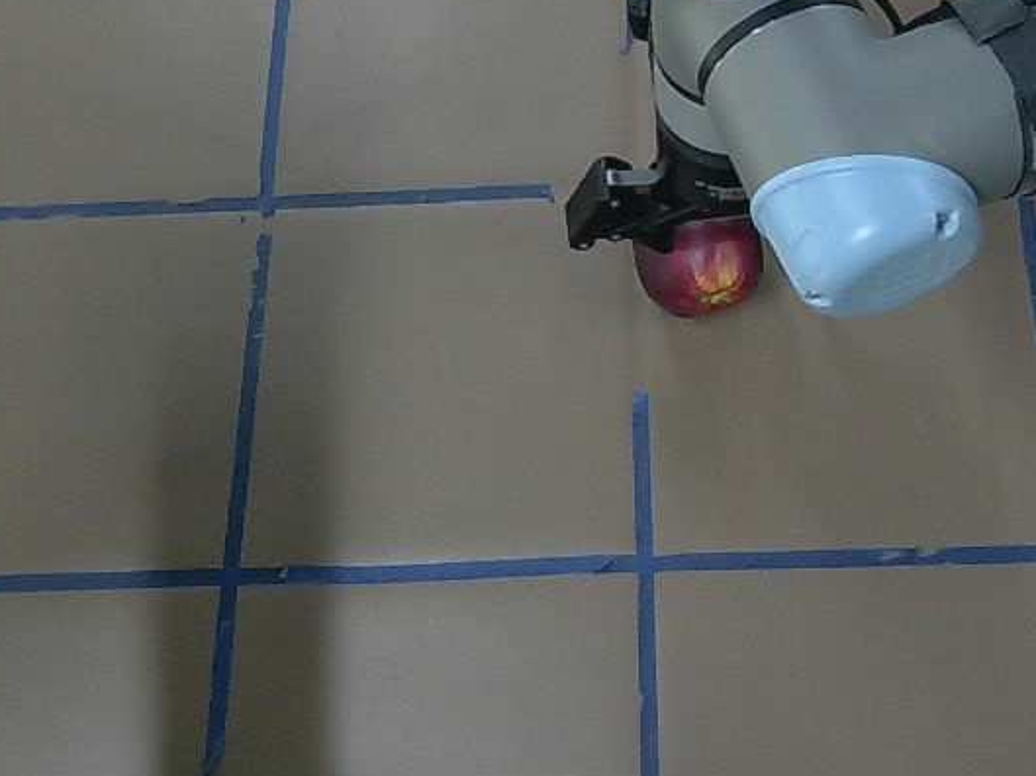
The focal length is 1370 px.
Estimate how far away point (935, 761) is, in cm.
73.7
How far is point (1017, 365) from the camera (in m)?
0.825
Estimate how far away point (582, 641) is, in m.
0.770
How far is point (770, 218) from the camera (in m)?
0.523
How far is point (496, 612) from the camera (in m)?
0.777
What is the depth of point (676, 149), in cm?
67.3
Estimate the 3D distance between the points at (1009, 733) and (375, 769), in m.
0.345
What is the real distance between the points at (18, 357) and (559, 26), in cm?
41.0
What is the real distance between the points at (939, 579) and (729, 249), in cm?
22.0
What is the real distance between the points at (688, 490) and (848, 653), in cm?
12.6
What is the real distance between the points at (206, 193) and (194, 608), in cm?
26.7
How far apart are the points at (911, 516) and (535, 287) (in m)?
0.266
